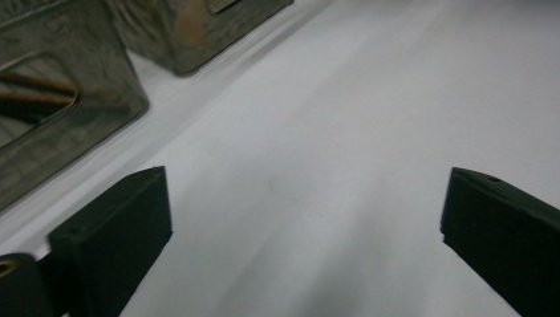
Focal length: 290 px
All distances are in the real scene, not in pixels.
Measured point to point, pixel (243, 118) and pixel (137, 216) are five inches apart.
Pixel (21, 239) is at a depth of six inches.
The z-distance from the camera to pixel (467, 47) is nine inches.
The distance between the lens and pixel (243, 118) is seven inches.
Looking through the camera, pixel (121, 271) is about three inches away.
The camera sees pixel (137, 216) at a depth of three inches.
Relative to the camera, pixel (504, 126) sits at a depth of seven inches.
